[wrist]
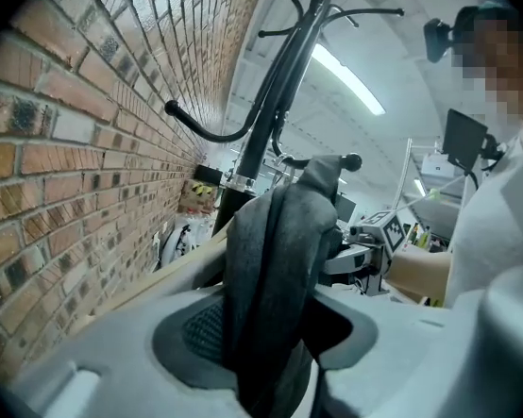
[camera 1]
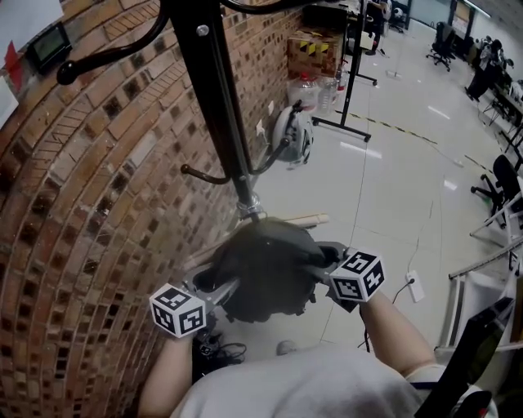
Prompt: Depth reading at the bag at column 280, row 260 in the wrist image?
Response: 0.09 m

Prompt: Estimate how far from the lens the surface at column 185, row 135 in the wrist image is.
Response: 0.97 m

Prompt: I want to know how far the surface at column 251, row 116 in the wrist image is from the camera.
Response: 0.19 m

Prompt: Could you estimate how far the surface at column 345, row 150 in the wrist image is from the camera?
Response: 3.44 m

